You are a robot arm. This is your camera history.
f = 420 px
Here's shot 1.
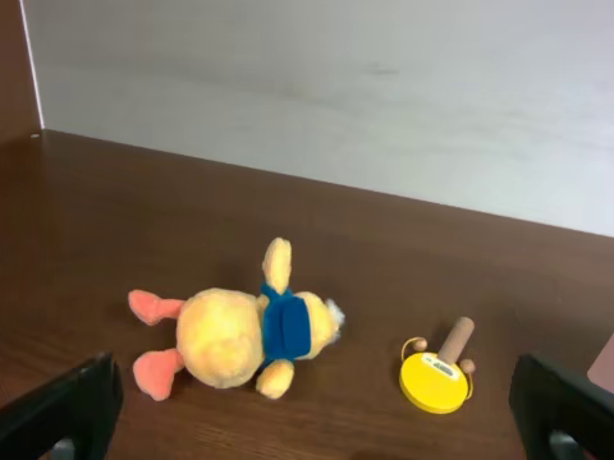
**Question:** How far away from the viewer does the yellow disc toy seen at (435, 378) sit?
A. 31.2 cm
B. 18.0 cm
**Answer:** A. 31.2 cm

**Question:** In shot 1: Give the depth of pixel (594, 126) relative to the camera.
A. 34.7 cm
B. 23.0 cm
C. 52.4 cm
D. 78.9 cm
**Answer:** C. 52.4 cm

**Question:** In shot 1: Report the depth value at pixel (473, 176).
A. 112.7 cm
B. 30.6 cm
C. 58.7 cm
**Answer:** C. 58.7 cm

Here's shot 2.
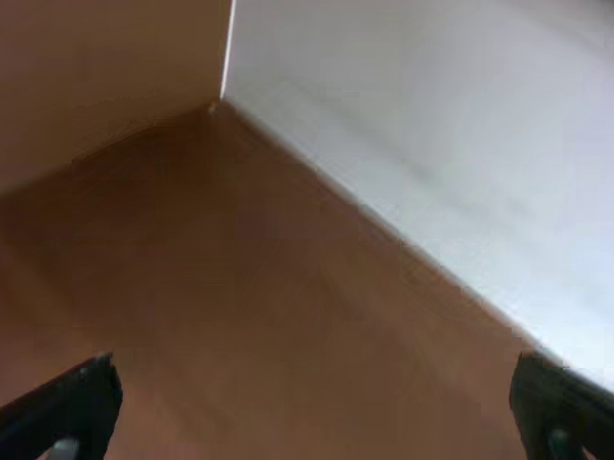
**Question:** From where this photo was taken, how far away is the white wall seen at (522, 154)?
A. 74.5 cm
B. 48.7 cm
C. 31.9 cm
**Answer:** B. 48.7 cm

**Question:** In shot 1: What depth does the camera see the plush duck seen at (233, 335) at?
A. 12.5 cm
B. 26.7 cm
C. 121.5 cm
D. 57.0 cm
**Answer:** B. 26.7 cm

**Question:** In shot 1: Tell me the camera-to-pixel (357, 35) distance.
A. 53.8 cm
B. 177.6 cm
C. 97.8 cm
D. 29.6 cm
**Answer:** A. 53.8 cm

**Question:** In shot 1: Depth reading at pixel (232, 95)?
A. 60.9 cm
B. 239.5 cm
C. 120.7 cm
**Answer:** A. 60.9 cm

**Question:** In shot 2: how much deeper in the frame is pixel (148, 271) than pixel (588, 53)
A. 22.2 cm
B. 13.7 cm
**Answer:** B. 13.7 cm

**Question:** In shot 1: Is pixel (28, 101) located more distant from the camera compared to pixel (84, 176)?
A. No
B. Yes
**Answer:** B. Yes

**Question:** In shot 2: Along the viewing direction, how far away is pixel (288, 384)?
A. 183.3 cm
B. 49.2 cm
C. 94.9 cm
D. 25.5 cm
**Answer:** B. 49.2 cm

